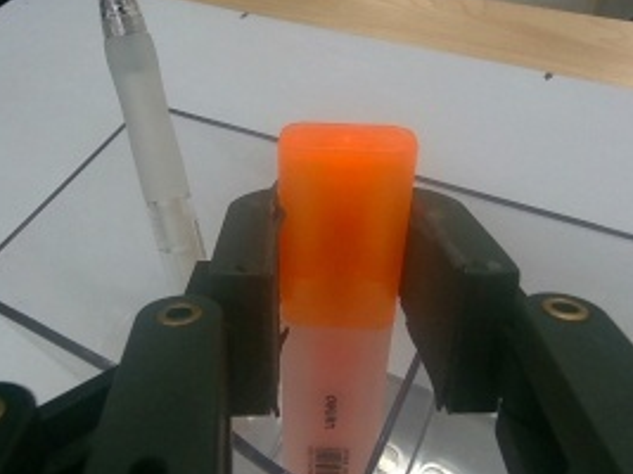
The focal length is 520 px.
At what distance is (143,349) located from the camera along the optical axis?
6.6cm

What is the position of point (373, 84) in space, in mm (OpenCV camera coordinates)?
(32, -86, 291)

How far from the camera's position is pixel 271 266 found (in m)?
0.081

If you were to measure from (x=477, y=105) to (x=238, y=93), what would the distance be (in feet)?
0.438

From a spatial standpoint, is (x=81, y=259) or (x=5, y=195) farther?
(x=5, y=195)

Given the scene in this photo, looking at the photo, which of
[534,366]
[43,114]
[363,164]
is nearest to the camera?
[534,366]

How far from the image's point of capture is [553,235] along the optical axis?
0.216m

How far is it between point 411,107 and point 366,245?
0.642ft

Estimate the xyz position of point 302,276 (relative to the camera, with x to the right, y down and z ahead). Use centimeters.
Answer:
(-0.3, 0.7, 9.9)

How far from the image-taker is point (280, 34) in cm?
33.2

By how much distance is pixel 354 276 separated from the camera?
0.098 meters

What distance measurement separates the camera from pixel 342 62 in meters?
0.307

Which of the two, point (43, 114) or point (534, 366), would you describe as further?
point (43, 114)

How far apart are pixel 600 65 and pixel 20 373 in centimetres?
34.6

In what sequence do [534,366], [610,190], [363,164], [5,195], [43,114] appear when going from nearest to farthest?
[534,366]
[363,164]
[610,190]
[5,195]
[43,114]

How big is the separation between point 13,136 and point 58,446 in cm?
28.7

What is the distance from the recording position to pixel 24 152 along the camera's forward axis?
28.6cm

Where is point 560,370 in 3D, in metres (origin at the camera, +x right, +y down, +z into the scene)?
(0.029, 0.016, 0.062)

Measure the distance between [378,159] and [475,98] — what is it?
0.204 meters

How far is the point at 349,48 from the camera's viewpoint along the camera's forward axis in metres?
0.315

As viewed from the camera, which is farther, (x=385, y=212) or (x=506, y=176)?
(x=506, y=176)

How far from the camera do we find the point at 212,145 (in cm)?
27.3

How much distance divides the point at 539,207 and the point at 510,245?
0.026 metres
